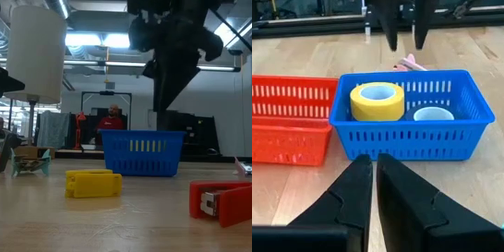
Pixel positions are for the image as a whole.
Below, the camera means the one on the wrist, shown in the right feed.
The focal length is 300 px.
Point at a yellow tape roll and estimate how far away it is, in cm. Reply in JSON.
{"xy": [378, 102], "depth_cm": 32.6}
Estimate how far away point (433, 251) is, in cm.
5.4
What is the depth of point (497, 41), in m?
0.59
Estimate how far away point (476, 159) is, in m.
0.31
